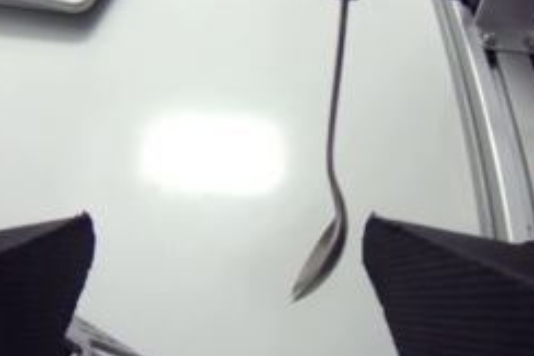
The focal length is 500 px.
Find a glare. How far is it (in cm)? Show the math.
Location: (204, 153)
Opposite edges: (138, 151), (283, 158)
Size in the image = √((283 − 138)² + (158 − 151)²) = 145 px
Actual size ≈ 10.1 cm
Depth = focal length × actual size ÷ size in the image = 500 × 10.1 ÷ 145 = 34.8 cm
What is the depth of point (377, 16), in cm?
41.7
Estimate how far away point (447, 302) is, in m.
0.07
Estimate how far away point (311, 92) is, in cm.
37.0
